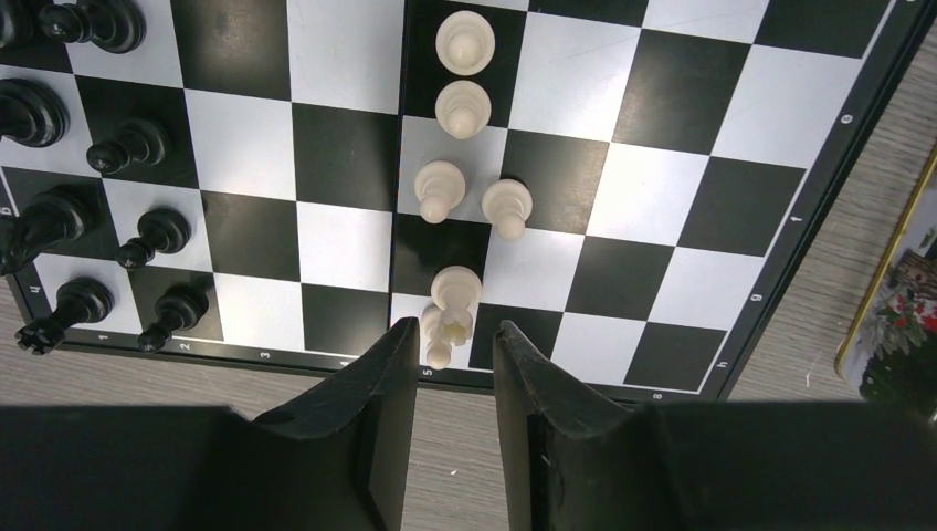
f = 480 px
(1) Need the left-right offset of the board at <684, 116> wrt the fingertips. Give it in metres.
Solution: right 0.069 metres
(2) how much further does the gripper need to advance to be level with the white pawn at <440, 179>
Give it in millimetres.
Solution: 32 millimetres
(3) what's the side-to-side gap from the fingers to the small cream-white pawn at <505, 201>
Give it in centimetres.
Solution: right 1.6 centimetres
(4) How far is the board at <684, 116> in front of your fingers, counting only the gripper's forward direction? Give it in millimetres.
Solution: 43 millimetres
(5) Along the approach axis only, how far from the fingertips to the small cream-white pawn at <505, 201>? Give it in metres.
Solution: 0.029 metres
